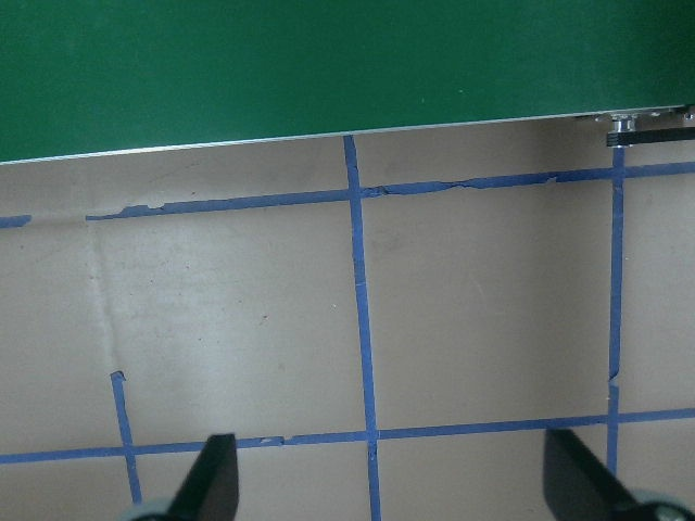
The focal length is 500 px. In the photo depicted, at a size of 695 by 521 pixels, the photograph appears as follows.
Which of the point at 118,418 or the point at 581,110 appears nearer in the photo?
the point at 581,110

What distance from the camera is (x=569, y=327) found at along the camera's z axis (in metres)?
0.484

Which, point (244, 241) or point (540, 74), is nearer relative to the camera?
point (540, 74)

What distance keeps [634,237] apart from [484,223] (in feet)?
0.462

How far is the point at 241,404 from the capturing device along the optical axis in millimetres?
503

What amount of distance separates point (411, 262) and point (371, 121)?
0.149 metres

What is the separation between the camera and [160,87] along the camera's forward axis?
37.7 centimetres

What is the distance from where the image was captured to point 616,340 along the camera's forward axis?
1.596 ft

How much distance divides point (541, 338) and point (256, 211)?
29.8 cm

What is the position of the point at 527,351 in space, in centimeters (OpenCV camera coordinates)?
(17.1, 8.9, 48.9)

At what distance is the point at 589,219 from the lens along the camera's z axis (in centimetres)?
46.6

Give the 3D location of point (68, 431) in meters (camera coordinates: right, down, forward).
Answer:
(-0.288, 0.175, 0.510)

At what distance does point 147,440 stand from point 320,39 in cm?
41.8

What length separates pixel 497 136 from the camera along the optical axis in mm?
453

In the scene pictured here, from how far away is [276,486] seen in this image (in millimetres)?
519

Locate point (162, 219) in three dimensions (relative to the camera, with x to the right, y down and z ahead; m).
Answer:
(-0.177, -0.037, 0.470)

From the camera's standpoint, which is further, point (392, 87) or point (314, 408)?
point (314, 408)

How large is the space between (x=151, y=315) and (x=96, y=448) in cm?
15.8

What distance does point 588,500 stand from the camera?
0.118m

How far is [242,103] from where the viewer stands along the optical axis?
37.9 centimetres

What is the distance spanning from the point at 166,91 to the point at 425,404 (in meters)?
0.365
